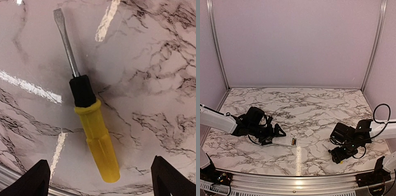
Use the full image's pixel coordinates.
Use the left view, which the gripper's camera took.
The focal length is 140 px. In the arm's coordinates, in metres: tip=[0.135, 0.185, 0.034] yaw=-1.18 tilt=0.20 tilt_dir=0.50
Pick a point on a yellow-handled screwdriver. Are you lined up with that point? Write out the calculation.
Yellow-handled screwdriver: pixel (93, 133)
Where the gripper would land: (101, 157)
Gap right in the picture ≈ -0.006 m
Gap up in the picture ≈ 0.023 m
Picture right, in the arm's axes = (cos(yaw), sin(yaw)) = (cos(-1.18), sin(-1.18)) = (0.381, -0.925)
Picture up, in the arm's axes = (-sin(yaw), cos(yaw)) = (0.925, 0.381)
Move = gap right × picture right + gap up × picture up = -0.006 × (0.381, -0.925) + 0.023 × (0.925, 0.381) = (0.019, 0.014) m
Target = tip + move = (0.135, 0.185) + (0.019, 0.014) = (0.154, 0.199) m
Length of the move = √(0.019² + 0.014²) = 0.024 m
Lined up (within 0.02 m)? 0.024 ≥ 0.02, so no
